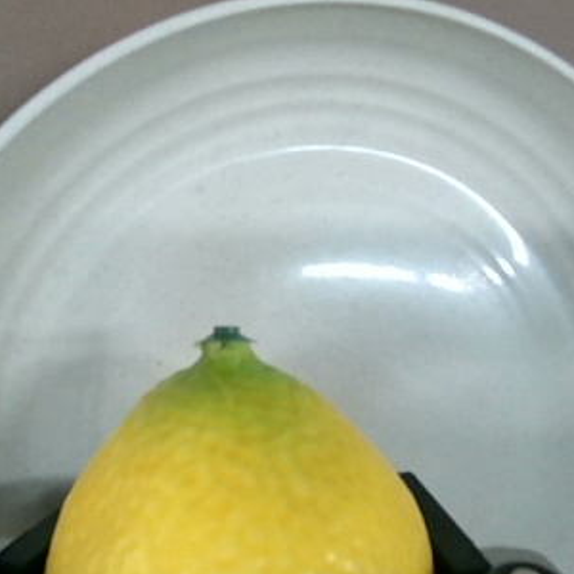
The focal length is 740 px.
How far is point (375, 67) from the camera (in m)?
0.163
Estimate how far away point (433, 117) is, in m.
0.169
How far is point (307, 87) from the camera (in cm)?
16.1
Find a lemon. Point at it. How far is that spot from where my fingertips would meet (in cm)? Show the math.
Where the fingertips would meet: at (261, 516), depth: about 16.4 cm
Lemon: at (240, 532), depth: about 9.6 cm
Forward = object depth - fingertip depth = 9.6 - 16.4 = -6.8 cm
Right of the fingertips: about 0.1 cm
Down from the fingertips: about -2.4 cm
Total distance = sqrt(forward^2 + right^2 + down^2) = sqrt((-6.8)^2 + 0.1^2 + (-2.4)^2) = 7.2 cm
